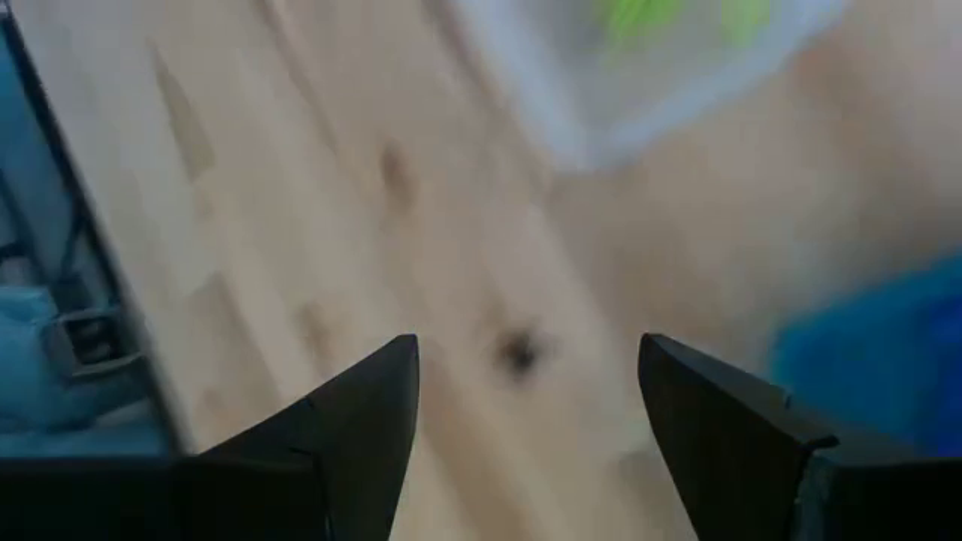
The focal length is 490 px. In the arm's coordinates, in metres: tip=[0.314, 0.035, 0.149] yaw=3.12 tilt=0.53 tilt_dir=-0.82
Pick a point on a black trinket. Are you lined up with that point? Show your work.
Black trinket: at (519, 353)
Spot straight below the gripper: (623, 309)
Gap right in the image ≈ -0.056 m
Gap up in the image ≈ -0.026 m
Image right, in the arm's axes = (cos(yaw), sin(yaw)) = (cos(3.12), sin(3.12)) = (-1.000, 0.022)
Image up, in the arm's axes = (-sin(yaw), cos(yaw)) = (-0.022, -1.000)
Move = gap right × image right + gap up × image up = -0.056 × (-1.000, 0.022) + (-0.026) × (-0.022, -1.000) = (0.057, 0.025) m
Target = tip + move = (0.314, 0.035) + (0.057, 0.025) = (0.371, 0.060) m
Length of the move = √(0.057² + 0.025²) = 0.062 m
Lined up (within 0.02 m)? 0.062 ≥ 0.02, so no
